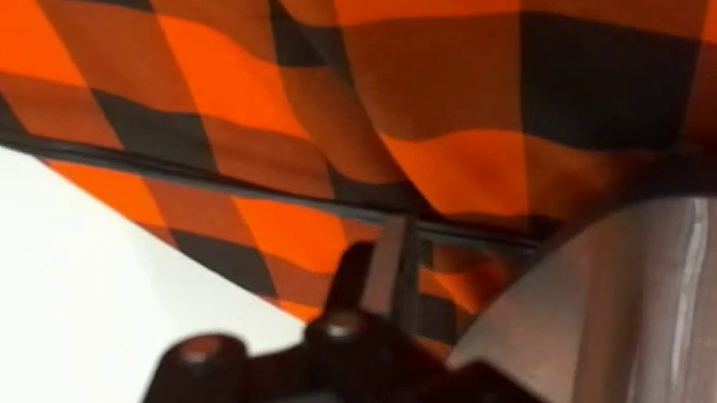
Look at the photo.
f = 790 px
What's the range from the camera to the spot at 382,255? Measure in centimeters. Somewhere near 14.3 cm.
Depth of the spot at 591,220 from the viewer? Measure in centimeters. Around 18.0 cm.
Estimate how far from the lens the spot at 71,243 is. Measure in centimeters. It's 37.6 cm away.
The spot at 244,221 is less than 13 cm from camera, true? No.
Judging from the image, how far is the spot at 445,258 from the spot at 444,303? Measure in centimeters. Around 3.6 cm, point to point.
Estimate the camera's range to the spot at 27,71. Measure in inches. It's roughly 10.3 in from the lens.
